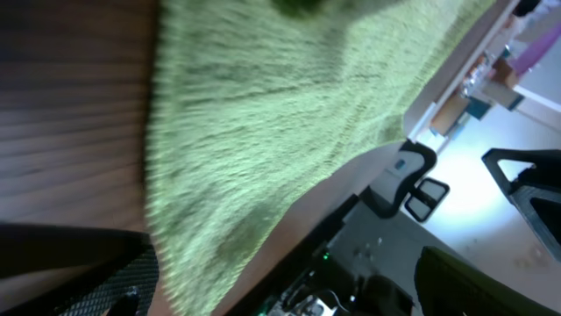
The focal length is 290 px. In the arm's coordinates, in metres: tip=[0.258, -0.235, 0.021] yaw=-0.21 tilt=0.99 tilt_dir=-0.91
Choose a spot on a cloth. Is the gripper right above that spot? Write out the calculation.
Cloth: pixel (289, 86)
Going straight down, the gripper lands at: (209, 196)
Gap right in the picture ≈ 0.046 m
Gap up in the picture ≈ 0.021 m
Picture right, in the arm's axes = (cos(yaw), sin(yaw)) = (cos(-0.21), sin(-0.21)) = (0.978, -0.208)
Picture up, in the arm's axes = (-sin(yaw), cos(yaw)) = (0.208, 0.978)
Move = gap right × picture right + gap up × picture up = 0.046 × (0.978, -0.208) + 0.021 × (0.208, 0.978) = (0.049, 0.011) m
Target = tip + move = (0.258, -0.235) + (0.049, 0.011) = (0.307, -0.224) m
Distance to move = √(0.049² + 0.011²) = 0.050 m
Lined up (within 0.02 m)? 0.050 ≥ 0.02, so no
